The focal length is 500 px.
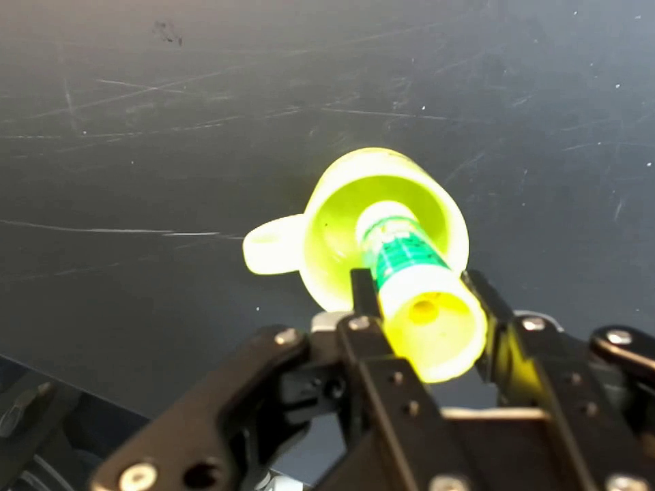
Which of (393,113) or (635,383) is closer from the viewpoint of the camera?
(635,383)

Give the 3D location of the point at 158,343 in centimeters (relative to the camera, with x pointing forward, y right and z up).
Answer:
(38.1, -12.8, -7.5)

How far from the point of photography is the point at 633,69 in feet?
1.01

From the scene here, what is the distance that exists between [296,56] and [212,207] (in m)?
0.12

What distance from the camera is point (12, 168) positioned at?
0.34m

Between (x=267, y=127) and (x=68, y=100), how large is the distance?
131mm

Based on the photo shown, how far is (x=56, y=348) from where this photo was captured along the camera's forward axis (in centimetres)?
38.6

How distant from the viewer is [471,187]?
335 mm

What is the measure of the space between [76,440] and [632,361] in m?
0.71

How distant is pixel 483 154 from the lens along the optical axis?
0.33m

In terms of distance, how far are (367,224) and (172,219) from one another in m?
0.19

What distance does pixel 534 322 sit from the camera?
12.8 cm

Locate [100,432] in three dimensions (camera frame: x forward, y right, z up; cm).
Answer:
(69.0, -31.3, -25.7)

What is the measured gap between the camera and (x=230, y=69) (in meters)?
0.32

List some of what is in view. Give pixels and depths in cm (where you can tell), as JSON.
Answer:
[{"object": "bottle", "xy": [405, 256], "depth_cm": 16.2}, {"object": "mug", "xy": [378, 162]}]

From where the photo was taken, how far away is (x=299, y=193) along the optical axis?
1.121ft

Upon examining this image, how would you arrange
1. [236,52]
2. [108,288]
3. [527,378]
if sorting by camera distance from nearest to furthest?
[527,378]
[236,52]
[108,288]

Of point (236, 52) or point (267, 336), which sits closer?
point (267, 336)
